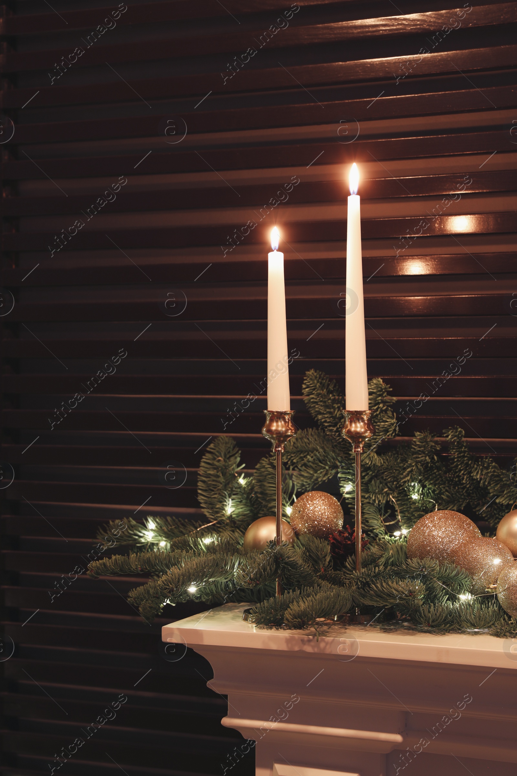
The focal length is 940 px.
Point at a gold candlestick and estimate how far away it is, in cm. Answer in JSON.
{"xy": [279, 437], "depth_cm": 91.7}
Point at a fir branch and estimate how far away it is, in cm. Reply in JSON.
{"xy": [218, 478], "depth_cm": 113.8}
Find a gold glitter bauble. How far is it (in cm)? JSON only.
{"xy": [440, 535], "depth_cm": 94.6}
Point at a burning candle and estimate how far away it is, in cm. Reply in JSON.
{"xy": [354, 307], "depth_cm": 89.4}
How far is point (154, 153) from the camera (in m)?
1.288
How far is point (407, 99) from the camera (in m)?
1.185
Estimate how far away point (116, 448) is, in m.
1.284
